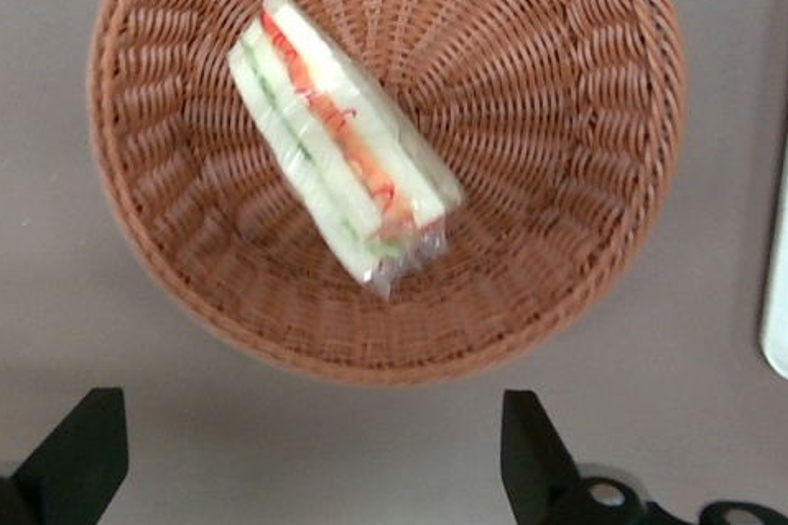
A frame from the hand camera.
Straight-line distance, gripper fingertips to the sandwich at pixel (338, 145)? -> 5.2 in from the fingertips.
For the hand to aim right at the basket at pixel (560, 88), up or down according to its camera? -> The answer is up.
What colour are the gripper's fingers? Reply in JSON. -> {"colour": "black"}
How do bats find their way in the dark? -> Many bats use echolocation, listening for the echoes of their calls.
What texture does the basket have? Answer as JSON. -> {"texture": "woven"}
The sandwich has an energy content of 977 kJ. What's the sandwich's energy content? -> 977 kJ
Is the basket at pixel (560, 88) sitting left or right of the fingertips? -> Pretty sure it's right.
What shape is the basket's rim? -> Round
